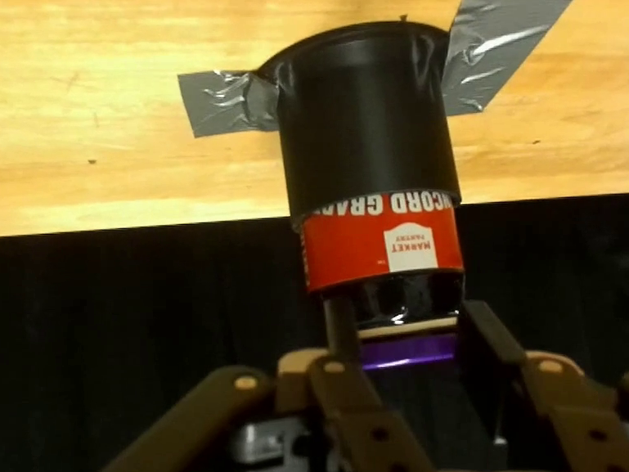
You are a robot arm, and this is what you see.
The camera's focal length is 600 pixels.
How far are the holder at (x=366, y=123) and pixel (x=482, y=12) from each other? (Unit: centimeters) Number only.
6.8
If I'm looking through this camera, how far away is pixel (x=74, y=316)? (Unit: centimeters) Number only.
68.3
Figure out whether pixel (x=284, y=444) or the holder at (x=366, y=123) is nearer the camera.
pixel (x=284, y=444)
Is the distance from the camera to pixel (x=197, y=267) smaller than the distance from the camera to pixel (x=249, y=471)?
No.
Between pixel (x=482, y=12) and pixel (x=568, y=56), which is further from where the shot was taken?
pixel (x=568, y=56)
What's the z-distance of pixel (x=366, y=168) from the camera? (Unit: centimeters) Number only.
24.8
